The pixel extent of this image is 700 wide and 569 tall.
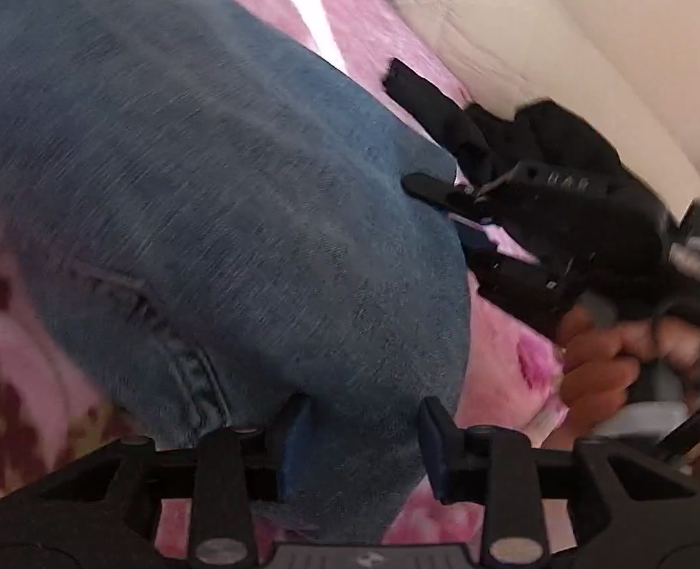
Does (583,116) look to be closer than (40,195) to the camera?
No

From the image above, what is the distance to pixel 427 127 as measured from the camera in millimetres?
541

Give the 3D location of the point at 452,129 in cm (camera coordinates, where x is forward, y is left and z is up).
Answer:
(55.0, -11.6, 17.6)

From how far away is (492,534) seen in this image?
64 millimetres

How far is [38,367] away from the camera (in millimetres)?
136

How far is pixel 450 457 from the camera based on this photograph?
9.9 centimetres

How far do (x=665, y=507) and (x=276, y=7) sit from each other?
0.513m

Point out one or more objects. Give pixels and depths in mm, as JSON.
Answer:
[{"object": "black garment", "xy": [548, 138], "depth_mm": 548}]

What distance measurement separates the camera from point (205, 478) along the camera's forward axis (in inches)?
3.16

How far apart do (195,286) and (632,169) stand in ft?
2.559

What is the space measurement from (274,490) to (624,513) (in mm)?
65

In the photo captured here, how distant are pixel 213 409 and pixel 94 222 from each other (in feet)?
0.200

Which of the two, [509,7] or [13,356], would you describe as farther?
[509,7]

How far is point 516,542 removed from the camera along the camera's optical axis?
0.062 metres

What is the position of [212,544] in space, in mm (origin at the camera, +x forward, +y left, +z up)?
(63, 20, -37)

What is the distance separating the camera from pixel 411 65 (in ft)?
2.212

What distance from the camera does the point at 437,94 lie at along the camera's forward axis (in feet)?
1.925

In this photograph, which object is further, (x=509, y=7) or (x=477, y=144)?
(x=509, y=7)
